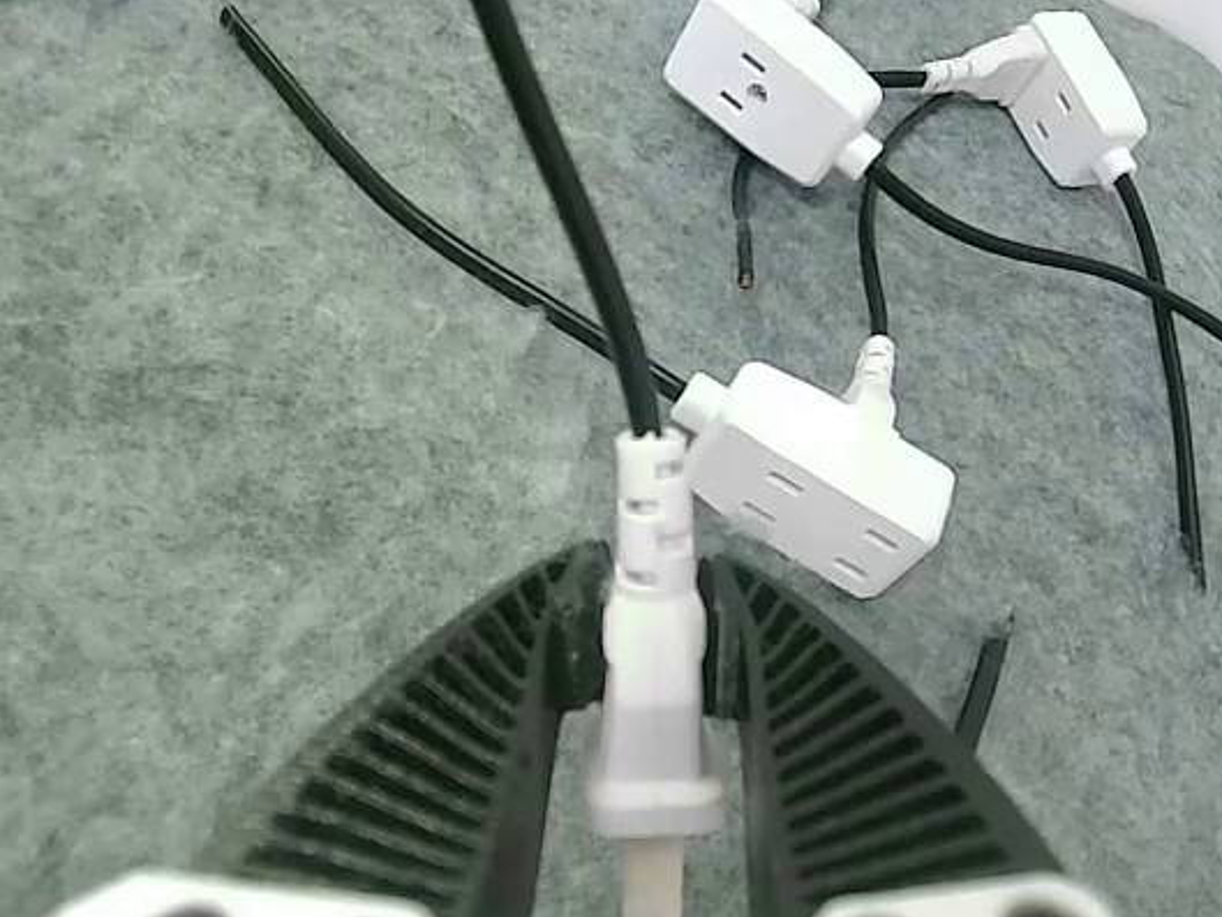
### How wide is the smooth white plug @ (751, 63), so I know how far to open the claw?
1: 5.4 centimetres
2: 3.3 centimetres
2

### Along its longest axis, how long is the smooth white plug @ (751, 63)?
1: 5.6 centimetres
2: 9.5 centimetres
1

### Depth to the small white plug @ (1068, 98), please.
1: 48.3 centimetres
2: 31.3 centimetres
3: 20.2 centimetres
4: 13.1 centimetres
2

